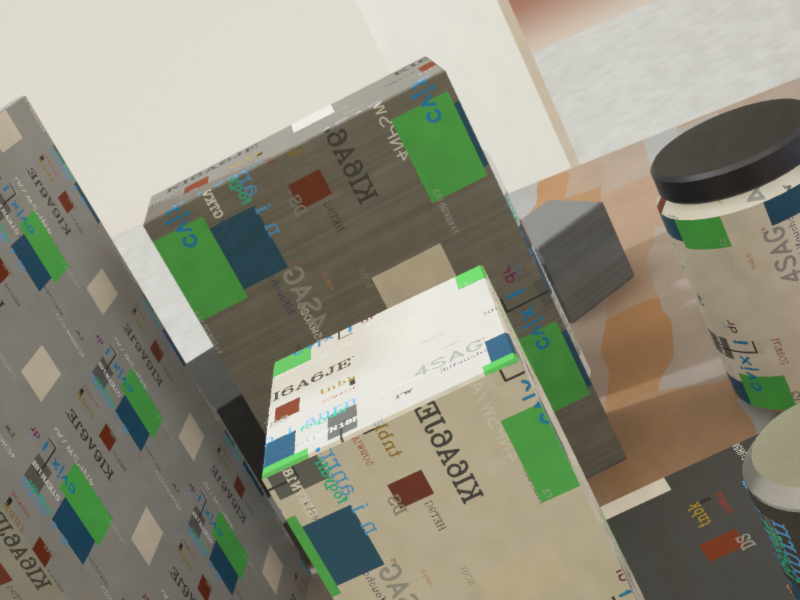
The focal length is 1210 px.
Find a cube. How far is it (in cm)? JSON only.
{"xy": [578, 253], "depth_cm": 79.5}
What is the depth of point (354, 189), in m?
0.563
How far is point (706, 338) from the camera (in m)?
0.700
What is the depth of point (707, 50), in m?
3.904
